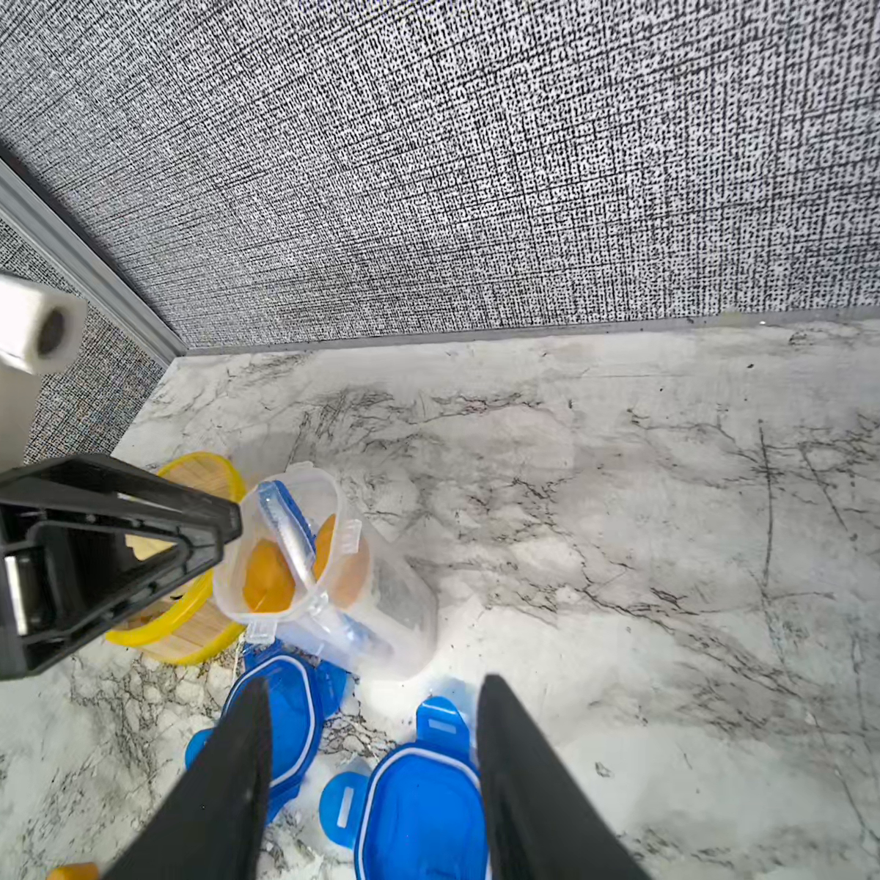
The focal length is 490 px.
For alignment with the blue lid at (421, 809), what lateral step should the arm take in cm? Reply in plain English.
Centering the tool tip on the blue lid at (421, 809) calls for a sideways translation of 2.5 centimetres to the right.
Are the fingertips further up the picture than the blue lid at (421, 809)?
Yes.
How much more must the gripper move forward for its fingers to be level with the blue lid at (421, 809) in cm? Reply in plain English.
The forward distance from the fingertips along the gripper's axis to the blue lid at (421, 809) is 9.8 centimetres.
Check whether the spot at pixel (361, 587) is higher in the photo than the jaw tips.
Yes.
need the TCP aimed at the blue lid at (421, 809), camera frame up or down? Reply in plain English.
In the camera picture, the jaws need to travel toward the blue lid at (421, 809) by going down.
